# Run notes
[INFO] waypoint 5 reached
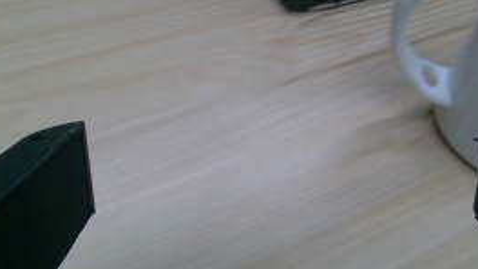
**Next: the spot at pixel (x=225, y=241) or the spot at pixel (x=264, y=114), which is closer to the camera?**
Going with the spot at pixel (x=225, y=241).

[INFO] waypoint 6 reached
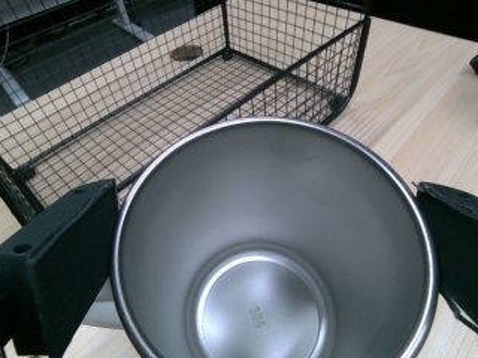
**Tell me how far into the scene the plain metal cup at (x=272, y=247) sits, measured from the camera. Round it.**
Roughly 0.12 m.

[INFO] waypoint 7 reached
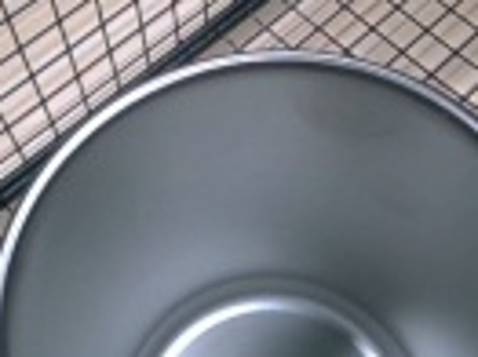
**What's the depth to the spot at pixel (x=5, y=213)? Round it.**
Approximately 0.25 m.

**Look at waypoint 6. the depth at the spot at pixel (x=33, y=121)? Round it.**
0.41 m or so.

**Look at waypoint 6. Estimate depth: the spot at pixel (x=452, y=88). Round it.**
I'd say 0.38 m.

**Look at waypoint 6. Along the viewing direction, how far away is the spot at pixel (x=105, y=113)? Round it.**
0.41 m.

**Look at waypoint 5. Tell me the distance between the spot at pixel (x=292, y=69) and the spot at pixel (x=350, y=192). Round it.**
Just about 0.09 m.

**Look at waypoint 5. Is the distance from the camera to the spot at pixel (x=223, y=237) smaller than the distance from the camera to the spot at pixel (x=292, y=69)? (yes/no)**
yes

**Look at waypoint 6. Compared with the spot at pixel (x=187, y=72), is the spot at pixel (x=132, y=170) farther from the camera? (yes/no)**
no

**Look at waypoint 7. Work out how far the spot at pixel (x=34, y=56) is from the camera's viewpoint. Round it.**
I'd say 0.27 m.

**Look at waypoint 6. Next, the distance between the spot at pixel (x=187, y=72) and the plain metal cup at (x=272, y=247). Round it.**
It comes to 0.37 m.

